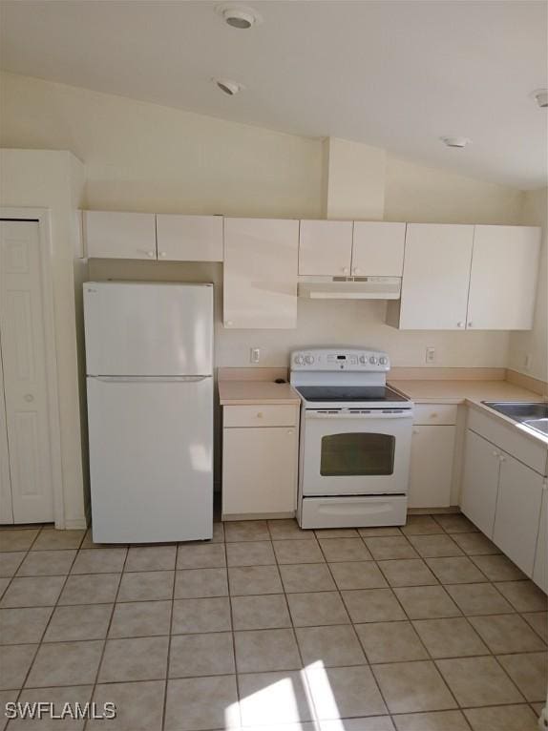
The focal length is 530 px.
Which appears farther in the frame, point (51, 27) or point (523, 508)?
point (523, 508)

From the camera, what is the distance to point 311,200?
3.70 metres

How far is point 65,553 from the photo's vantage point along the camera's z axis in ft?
10.4

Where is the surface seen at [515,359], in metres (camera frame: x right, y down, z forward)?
(1.83, -0.05, 3.99)

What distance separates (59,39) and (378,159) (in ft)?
6.61

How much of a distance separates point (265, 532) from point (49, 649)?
57.2 inches

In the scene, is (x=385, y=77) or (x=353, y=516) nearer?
(x=385, y=77)

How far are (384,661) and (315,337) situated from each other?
7.10 ft

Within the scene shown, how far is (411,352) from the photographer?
3.99 meters

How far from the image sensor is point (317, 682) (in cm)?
224

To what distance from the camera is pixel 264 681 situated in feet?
7.34

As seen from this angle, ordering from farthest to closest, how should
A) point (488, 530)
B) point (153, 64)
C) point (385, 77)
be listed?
point (488, 530), point (153, 64), point (385, 77)

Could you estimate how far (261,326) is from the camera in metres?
3.46

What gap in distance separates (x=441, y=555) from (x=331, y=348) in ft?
5.05

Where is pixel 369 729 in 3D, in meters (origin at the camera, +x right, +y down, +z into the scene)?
(0.37, 1.40, 2.02)

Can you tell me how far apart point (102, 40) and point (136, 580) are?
9.02 feet

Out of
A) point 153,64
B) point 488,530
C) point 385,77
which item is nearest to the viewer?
point 385,77

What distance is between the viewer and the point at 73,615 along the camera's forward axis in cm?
262

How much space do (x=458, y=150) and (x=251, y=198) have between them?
136 centimetres

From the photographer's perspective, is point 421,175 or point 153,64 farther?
point 421,175

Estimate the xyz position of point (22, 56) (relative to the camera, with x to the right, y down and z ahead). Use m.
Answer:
(-1.39, -1.71, 2.91)

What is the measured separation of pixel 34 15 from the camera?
2279 millimetres

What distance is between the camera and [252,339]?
3.81m
